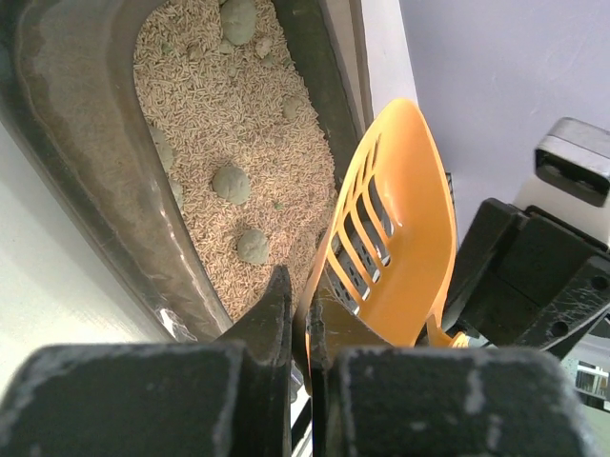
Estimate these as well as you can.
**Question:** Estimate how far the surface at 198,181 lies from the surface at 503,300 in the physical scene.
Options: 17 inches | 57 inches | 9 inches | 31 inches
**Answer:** 9 inches

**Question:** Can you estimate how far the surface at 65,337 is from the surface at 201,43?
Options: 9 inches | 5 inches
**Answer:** 9 inches

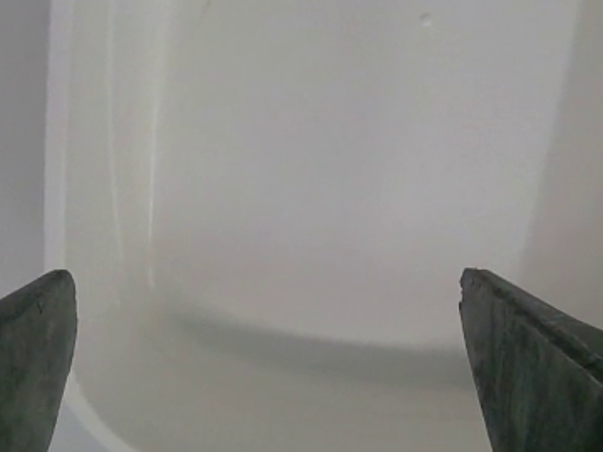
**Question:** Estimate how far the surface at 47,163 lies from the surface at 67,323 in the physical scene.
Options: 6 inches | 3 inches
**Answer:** 6 inches

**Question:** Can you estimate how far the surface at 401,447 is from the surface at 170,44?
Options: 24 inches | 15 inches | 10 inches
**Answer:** 10 inches

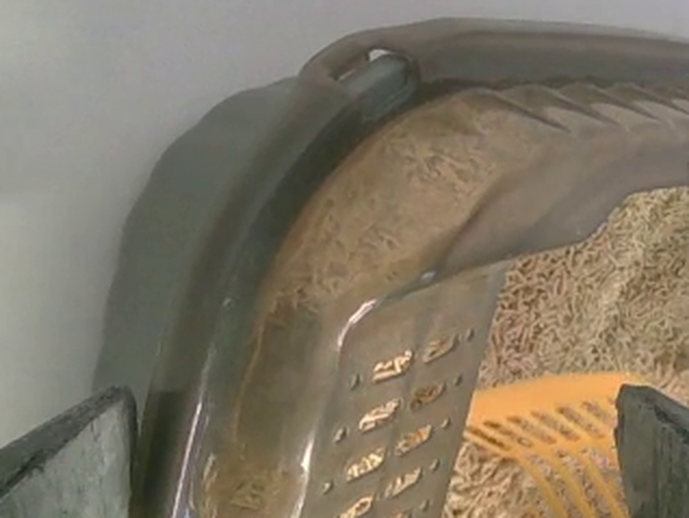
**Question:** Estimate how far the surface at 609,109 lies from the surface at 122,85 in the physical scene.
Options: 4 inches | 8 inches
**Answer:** 4 inches

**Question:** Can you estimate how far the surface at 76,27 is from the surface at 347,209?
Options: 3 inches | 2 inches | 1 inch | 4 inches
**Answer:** 3 inches

